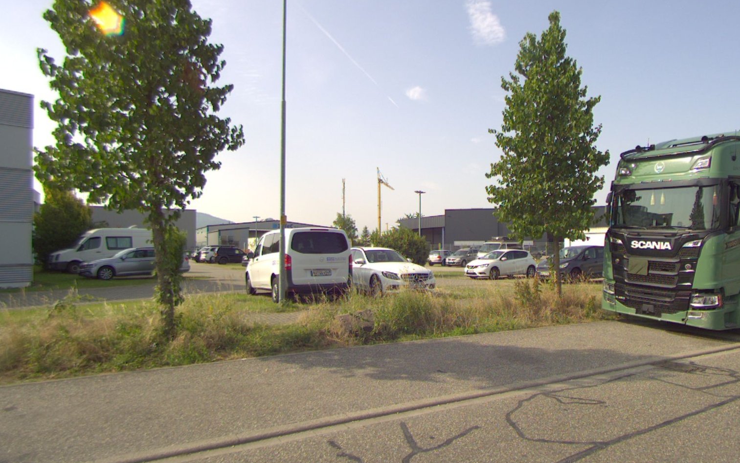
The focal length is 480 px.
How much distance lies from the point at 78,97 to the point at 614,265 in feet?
31.8

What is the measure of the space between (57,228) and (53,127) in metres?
27.7

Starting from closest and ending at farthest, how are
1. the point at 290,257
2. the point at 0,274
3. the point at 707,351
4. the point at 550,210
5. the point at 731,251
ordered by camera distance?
the point at 707,351, the point at 731,251, the point at 550,210, the point at 290,257, the point at 0,274

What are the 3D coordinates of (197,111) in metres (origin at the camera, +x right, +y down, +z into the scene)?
(-2.27, -1.52, 6.58)

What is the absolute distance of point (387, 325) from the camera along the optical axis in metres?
8.28

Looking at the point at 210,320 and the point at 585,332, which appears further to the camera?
the point at 585,332

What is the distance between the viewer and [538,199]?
10.4 m

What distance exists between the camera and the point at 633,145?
32.3 feet

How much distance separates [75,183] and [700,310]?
998 centimetres

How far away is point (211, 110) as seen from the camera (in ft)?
22.6

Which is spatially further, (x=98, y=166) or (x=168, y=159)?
(x=168, y=159)

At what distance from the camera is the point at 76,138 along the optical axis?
21.9 ft

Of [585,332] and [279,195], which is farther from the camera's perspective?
[279,195]

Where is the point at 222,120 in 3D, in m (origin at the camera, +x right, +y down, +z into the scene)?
(-2.08, -1.51, 7.06)

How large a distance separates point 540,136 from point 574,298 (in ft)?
12.3

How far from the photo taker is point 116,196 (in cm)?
616

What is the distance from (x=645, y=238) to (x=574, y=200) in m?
1.76

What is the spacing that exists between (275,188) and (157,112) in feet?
13.1

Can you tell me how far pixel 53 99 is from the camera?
19.7ft

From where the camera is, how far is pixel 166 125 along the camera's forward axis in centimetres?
648

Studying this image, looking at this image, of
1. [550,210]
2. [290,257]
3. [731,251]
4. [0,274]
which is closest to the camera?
[731,251]

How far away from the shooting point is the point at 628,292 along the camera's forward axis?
9.33 metres

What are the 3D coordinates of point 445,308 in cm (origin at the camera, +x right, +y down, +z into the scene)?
(147, 141, 911)
